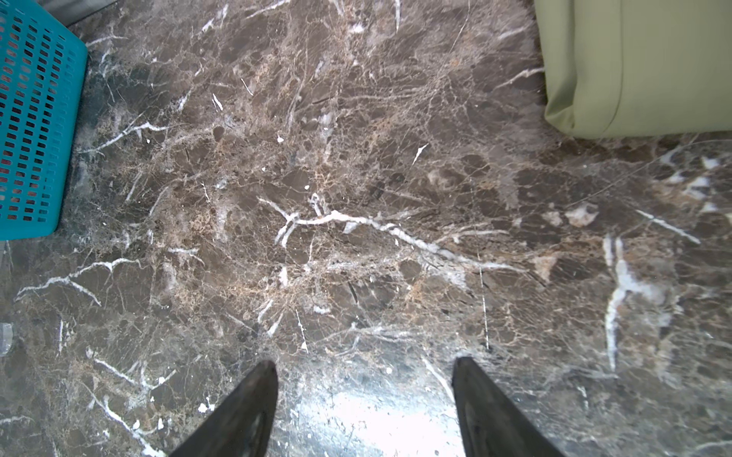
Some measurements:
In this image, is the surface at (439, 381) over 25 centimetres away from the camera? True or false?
False
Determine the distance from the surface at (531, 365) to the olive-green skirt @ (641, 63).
16 centimetres
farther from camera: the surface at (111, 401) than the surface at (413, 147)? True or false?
True
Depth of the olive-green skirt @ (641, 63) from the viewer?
12 centimetres
